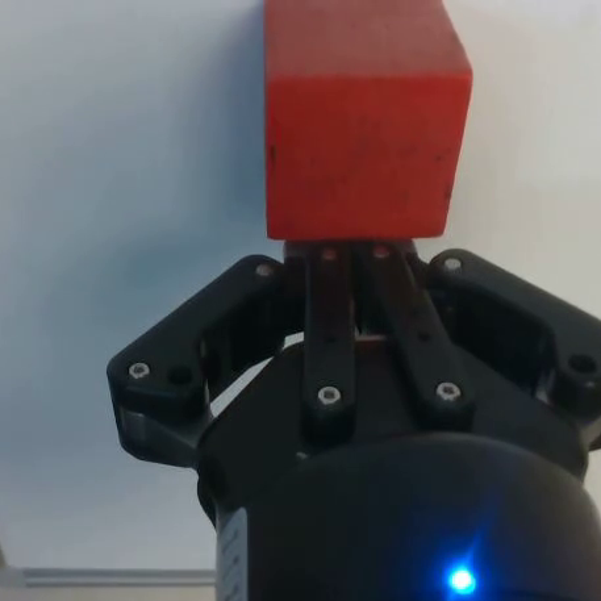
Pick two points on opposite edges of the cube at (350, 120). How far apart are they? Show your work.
Physical span ≈ 4.4 cm
Edges: (264, 120), (464, 120)
Apparent span = 464 − 264 = 200 px
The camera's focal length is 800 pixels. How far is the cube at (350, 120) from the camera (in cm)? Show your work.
Distance from the camera = focal length × physical span / apparent span = 800 × 4.4 / 200 = 17.6 cm
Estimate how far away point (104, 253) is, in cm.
29.4
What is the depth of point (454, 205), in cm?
27.8
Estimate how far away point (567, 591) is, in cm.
10.2
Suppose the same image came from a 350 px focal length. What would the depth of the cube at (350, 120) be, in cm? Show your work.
Distance from the camera = focal length × physical span / apparent span = 350 × 4.4 / 200 = 7.7 cm
